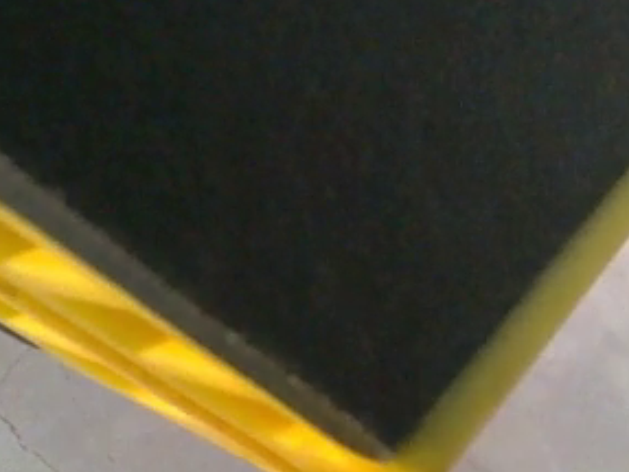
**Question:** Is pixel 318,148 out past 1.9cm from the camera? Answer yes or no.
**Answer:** Yes

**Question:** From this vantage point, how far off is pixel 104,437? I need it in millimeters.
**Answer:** Roughly 282mm.

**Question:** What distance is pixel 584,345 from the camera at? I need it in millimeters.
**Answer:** Estimated at 385mm.

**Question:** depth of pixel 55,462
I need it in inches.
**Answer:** Its depth is about 10.7in.

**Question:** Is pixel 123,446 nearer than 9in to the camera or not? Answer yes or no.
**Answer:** No

